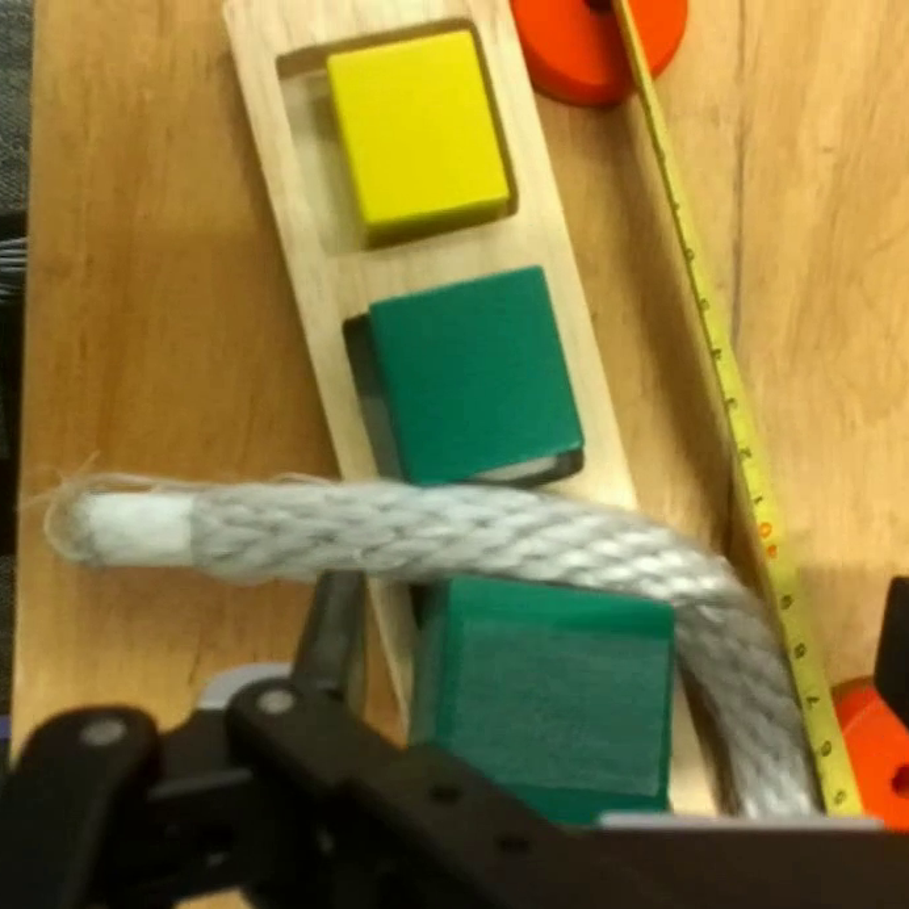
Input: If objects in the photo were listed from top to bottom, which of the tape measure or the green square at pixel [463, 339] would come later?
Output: the tape measure
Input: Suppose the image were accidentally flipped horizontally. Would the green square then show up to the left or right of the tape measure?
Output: right
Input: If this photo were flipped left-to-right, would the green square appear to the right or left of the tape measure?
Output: right
